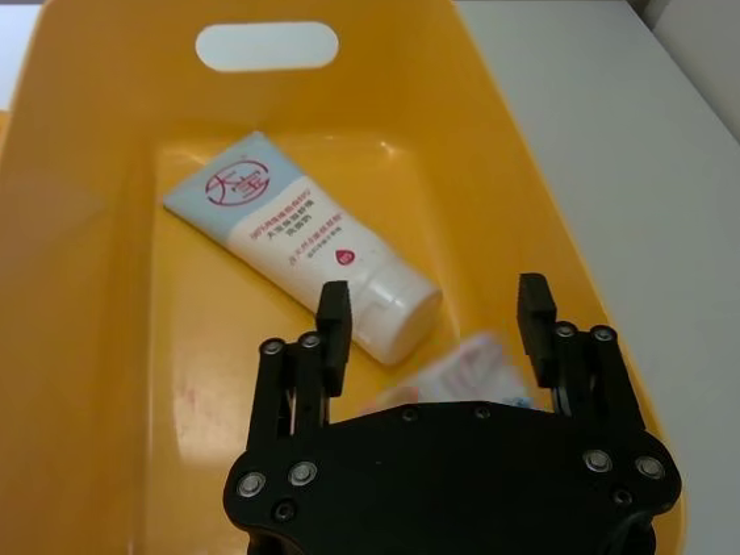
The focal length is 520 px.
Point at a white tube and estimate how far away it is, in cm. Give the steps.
Position in the image: (297, 243)
Edge pixels: (279, 287), (338, 206)
Size in the image = sqrt((338 - 279)^2 + (287 - 206)^2) = 100 px
Physical size ≈ 5.4 cm
Distance from the camera = focal length * physical size / size in the image = 520 * 5.4 / 100 = 28.1 cm
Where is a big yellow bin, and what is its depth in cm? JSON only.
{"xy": [76, 320], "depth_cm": 21.0}
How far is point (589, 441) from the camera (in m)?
0.111
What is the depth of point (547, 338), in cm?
15.4
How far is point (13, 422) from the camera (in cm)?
16.9
